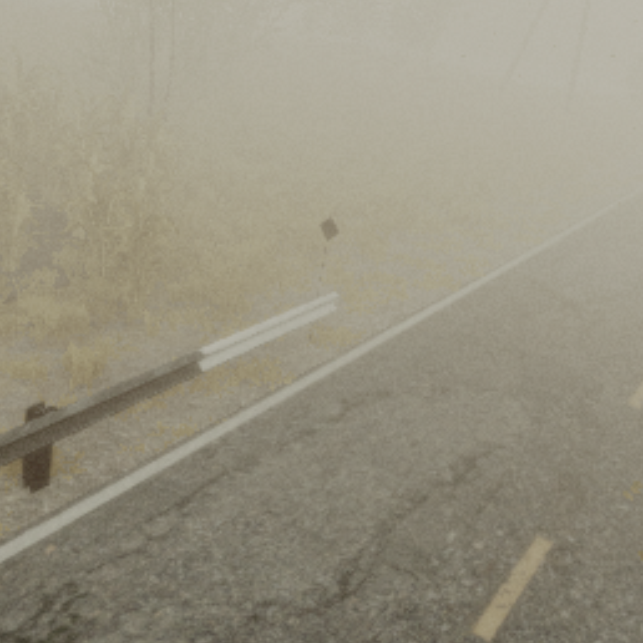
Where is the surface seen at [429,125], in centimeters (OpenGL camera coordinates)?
(371, 660, -2641)

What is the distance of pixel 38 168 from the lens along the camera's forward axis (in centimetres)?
1546

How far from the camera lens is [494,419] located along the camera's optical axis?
987 cm

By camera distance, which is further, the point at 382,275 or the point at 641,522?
the point at 382,275

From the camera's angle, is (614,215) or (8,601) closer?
(8,601)

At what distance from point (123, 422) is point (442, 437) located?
349 centimetres

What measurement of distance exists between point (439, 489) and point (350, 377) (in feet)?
8.14

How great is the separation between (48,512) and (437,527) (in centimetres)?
351

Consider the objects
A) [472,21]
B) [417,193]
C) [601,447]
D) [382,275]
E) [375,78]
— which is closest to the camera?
[601,447]

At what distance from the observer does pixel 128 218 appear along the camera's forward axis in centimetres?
1106

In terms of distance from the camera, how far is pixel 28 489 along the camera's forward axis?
8.34 metres

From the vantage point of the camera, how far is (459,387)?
1056cm

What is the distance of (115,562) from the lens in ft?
24.0

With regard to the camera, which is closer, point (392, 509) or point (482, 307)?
point (392, 509)

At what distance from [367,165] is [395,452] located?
12550mm

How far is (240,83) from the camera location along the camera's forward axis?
26335 millimetres

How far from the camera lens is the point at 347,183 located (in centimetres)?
1889

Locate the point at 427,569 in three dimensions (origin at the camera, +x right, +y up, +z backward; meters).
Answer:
(1.01, -2.26, -7.41)

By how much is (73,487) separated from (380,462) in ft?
9.63

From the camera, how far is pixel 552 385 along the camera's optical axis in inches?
428

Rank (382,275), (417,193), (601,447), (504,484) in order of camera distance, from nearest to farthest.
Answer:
(504,484), (601,447), (382,275), (417,193)

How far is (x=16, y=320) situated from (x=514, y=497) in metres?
6.49
